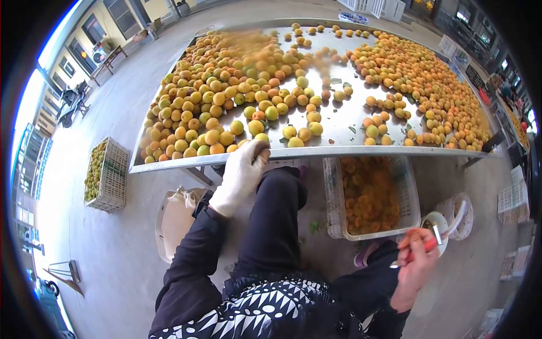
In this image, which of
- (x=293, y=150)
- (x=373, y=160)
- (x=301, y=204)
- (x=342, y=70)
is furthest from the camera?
(x=373, y=160)

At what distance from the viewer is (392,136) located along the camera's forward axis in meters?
0.50

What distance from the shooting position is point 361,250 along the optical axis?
720 millimetres

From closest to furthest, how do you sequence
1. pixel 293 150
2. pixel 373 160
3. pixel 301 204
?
1. pixel 293 150
2. pixel 301 204
3. pixel 373 160

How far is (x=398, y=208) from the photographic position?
0.64 meters

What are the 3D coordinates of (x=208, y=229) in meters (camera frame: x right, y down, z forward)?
(-0.127, 0.090, 0.291)

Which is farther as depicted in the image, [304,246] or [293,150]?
[304,246]

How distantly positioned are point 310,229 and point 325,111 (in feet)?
1.76

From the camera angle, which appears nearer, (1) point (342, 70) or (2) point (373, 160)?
(1) point (342, 70)

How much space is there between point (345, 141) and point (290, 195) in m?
0.25

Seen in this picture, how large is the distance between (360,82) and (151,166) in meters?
0.88

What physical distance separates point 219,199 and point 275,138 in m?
0.29

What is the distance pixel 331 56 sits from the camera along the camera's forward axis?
645 millimetres

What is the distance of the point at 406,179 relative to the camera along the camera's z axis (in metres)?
0.60

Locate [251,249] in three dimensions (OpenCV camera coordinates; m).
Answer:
(-0.068, 0.179, 0.425)

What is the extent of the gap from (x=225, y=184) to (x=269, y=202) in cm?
13.0

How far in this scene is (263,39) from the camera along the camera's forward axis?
2.271 ft

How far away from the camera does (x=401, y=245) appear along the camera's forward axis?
235mm

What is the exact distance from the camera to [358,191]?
68.5 cm

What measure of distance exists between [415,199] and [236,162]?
26.74 inches

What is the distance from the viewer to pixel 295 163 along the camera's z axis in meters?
0.92

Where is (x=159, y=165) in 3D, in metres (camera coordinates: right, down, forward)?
(-0.389, -0.051, 0.476)

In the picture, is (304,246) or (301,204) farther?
(304,246)
